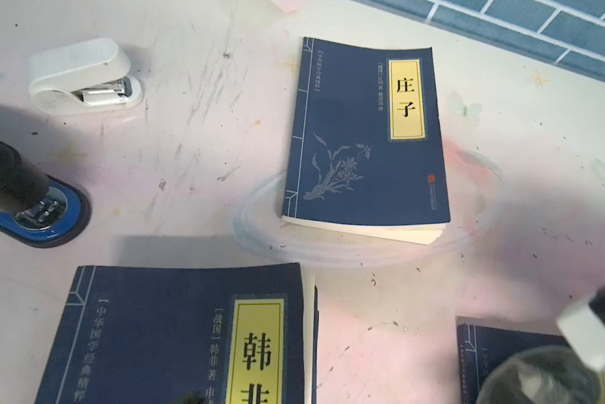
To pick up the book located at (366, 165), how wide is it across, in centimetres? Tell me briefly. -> Probably around 12.8 cm.
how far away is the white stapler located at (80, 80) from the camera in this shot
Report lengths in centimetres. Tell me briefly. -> 22.1 cm.
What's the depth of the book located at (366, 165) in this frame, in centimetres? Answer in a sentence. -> That's 27.3 cm.
